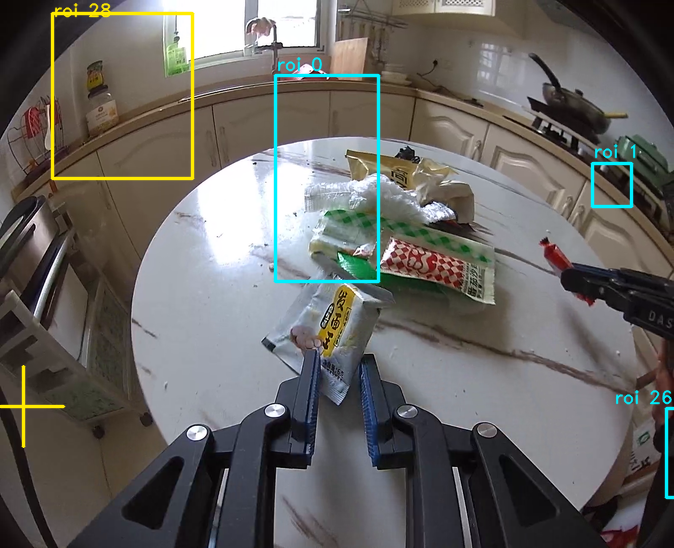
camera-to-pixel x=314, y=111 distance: 103.0 centimeters
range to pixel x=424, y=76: 145.9 centimeters
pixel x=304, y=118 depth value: 103.3 centimeters
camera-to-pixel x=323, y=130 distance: 112.8 centimeters
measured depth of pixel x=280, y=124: 100.6 centimeters
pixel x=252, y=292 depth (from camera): 21.1 centimeters
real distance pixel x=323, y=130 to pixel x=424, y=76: 110.9 centimeters
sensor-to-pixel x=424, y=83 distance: 139.1 centimeters
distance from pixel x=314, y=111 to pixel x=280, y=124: 16.4 centimeters
